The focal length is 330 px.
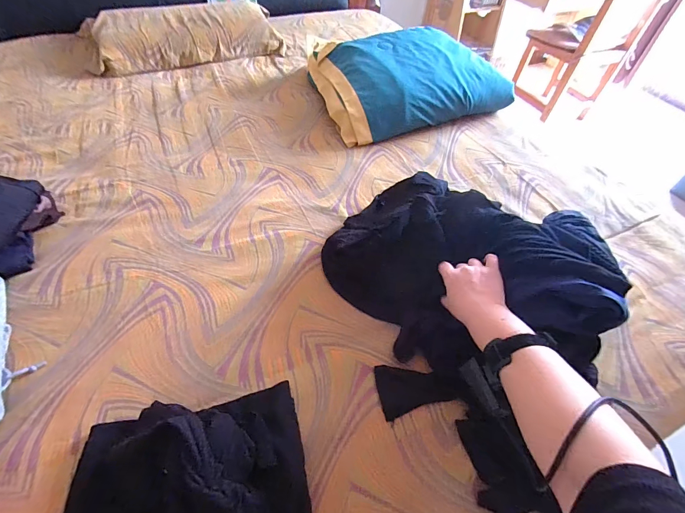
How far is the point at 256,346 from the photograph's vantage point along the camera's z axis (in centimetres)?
56.8

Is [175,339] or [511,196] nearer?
[175,339]

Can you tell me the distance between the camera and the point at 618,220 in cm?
79.8

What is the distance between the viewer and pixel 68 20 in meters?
1.369

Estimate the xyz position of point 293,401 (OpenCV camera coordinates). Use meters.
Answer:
(-0.074, 0.221, 0.505)

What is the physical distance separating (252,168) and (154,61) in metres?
0.713

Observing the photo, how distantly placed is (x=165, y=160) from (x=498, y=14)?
2021mm

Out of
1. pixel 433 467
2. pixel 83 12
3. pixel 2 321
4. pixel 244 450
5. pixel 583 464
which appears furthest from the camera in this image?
pixel 83 12

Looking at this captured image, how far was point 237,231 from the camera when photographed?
731 mm

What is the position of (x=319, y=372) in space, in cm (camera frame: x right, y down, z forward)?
(-3.8, 19.1, 54.6)

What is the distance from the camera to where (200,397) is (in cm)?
51.4

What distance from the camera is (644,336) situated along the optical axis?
0.607 m

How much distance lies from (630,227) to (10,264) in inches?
51.75

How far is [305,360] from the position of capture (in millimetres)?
559

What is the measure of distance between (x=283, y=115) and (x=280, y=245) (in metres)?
0.562

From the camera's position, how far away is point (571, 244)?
0.561 meters

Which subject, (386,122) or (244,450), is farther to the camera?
(386,122)

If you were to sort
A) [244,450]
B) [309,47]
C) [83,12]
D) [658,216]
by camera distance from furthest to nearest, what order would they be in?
[83,12] > [309,47] > [658,216] > [244,450]

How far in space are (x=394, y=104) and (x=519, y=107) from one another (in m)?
1.542

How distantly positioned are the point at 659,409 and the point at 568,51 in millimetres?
1975

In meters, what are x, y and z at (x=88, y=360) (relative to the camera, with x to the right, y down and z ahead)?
(-0.413, 0.170, 0.541)

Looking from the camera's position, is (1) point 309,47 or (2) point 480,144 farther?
(1) point 309,47

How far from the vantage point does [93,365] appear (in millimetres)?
537
